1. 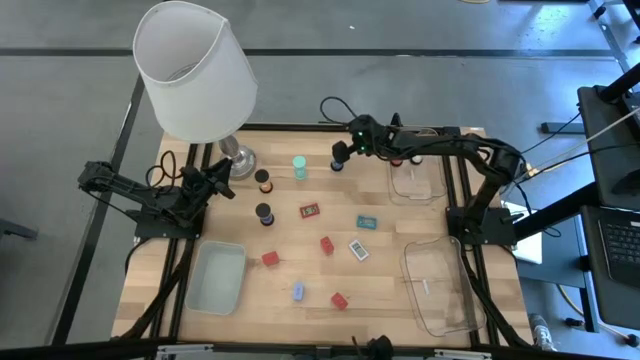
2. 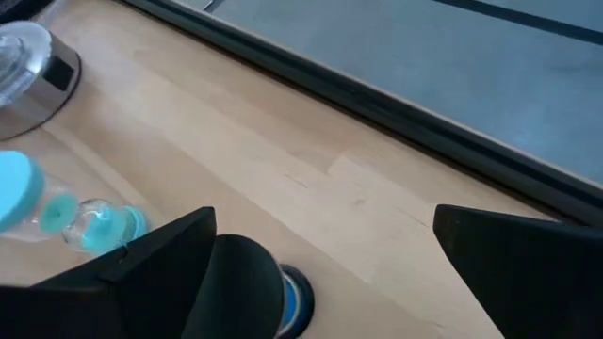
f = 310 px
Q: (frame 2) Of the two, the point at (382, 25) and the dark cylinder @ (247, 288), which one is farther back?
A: The point at (382, 25) is deeper.
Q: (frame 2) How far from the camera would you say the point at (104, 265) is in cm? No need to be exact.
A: I'd say 7 cm.
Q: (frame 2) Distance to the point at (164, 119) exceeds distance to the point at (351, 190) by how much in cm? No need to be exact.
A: 6 cm more distance.
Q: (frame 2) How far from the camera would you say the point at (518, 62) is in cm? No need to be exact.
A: Its depth is about 110 cm.
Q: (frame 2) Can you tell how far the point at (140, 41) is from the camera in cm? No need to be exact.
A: Approximately 33 cm.
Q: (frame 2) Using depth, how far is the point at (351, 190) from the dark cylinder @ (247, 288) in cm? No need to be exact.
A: approx 13 cm
